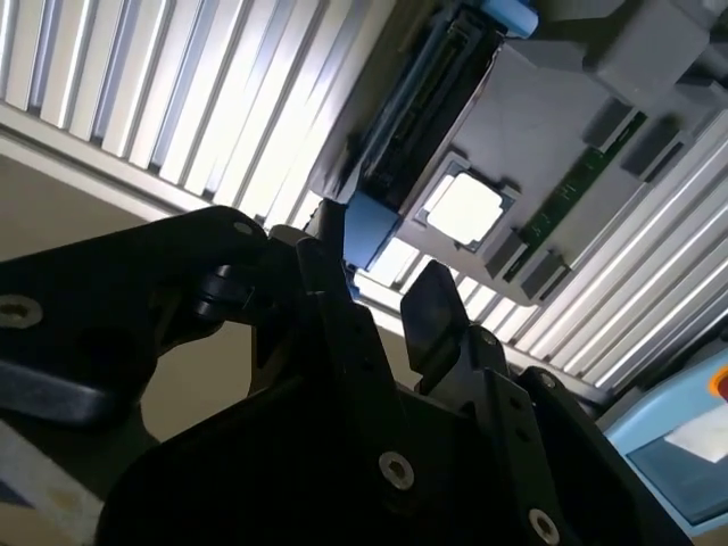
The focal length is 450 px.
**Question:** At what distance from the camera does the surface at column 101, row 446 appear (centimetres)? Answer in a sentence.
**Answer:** It's about 6.2 cm away.

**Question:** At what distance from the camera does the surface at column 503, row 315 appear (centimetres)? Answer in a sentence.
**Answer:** It's about 37.7 cm away.

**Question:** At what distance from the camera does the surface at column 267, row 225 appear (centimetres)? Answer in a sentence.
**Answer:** It's about 33.7 cm away.

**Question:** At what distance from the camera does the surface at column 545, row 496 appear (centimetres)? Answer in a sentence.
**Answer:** It's about 7.3 cm away.

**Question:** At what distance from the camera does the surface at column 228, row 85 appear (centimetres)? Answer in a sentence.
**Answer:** It's about 28.9 cm away.

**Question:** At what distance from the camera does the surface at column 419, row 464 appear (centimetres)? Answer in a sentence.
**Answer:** It's about 6.9 cm away.

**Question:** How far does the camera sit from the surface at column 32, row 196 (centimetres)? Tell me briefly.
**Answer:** Approximately 32.8 cm.

